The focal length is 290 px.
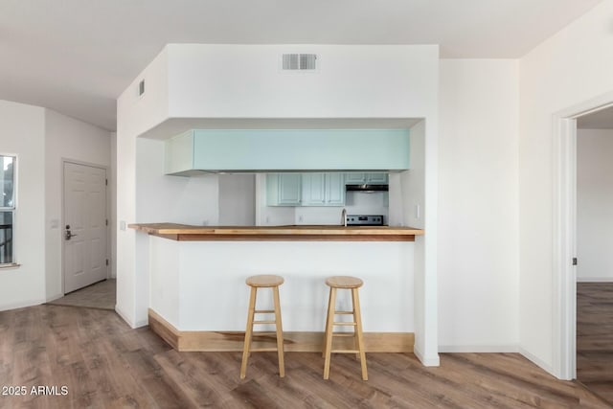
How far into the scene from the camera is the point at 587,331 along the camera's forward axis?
2.98m

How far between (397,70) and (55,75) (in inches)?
130

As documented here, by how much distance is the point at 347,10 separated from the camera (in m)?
1.98

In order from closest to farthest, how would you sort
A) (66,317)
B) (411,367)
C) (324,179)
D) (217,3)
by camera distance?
(217,3)
(411,367)
(66,317)
(324,179)

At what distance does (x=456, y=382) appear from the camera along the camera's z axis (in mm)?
2145

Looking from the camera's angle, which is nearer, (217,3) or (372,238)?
(217,3)

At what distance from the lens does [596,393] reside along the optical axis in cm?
204

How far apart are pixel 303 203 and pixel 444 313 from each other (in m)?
2.59

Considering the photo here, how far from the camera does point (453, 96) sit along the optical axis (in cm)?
261

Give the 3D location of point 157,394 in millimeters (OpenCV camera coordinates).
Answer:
(-1022, 1301, 2000)

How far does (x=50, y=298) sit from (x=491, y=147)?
5.53 m

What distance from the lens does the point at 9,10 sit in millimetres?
1972

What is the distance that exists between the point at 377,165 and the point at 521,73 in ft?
4.93

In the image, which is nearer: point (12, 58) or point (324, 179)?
point (12, 58)

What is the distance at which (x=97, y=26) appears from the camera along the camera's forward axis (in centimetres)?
214

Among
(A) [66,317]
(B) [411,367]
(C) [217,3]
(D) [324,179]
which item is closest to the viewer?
(C) [217,3]

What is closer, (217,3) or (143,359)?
(217,3)

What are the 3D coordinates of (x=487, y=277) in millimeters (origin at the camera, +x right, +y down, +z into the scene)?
(1612, 650, 2604)

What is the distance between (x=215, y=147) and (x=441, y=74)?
7.06 ft

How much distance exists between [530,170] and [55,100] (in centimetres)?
518

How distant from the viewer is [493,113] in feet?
8.56

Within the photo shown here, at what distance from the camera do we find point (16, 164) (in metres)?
3.69

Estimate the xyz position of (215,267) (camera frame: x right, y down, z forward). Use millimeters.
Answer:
(-827, 572, 2637)
